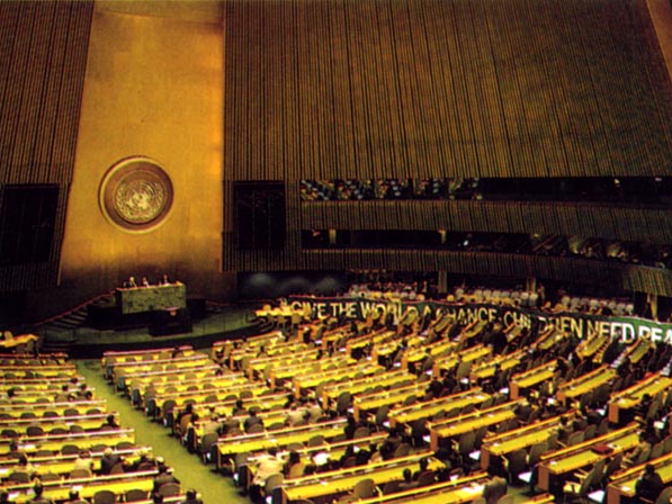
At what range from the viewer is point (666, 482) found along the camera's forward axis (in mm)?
10625

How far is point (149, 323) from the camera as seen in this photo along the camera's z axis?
2559cm

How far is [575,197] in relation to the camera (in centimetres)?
2672

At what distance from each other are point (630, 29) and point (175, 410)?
56.6ft

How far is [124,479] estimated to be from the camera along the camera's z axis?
442 inches

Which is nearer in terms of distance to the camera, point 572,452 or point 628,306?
point 572,452

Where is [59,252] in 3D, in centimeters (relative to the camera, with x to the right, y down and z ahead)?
(-873, 2, 2425)

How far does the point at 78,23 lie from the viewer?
2391 cm

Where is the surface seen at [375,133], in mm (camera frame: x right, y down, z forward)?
(1443, -4351, 28172)

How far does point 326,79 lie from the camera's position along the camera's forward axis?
92.5ft

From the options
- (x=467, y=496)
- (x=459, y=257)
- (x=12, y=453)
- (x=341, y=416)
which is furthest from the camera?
(x=459, y=257)

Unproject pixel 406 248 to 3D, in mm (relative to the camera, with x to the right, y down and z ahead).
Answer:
(2742, -152, 29734)

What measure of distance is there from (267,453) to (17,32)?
54.7ft

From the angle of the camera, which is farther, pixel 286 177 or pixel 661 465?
pixel 286 177

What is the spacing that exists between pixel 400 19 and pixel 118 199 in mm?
12293

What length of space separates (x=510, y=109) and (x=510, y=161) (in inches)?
72.1

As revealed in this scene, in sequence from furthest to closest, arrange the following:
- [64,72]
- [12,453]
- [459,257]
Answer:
[459,257], [64,72], [12,453]

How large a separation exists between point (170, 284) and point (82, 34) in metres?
8.69

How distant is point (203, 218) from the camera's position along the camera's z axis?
29937 millimetres

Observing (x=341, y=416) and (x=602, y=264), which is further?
(x=602, y=264)

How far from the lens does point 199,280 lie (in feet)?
98.3

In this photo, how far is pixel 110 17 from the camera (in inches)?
1073

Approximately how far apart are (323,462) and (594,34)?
59.9ft
